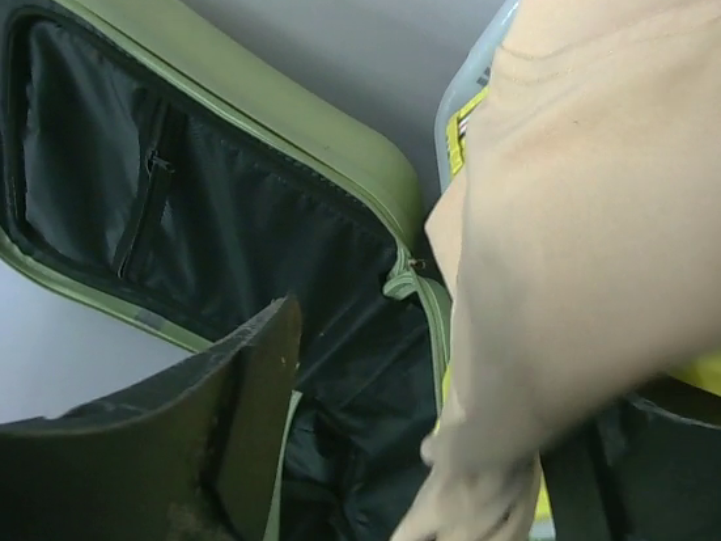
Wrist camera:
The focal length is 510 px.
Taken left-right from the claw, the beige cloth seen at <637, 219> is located 1.5 in right.
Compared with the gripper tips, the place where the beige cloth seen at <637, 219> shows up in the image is higher.
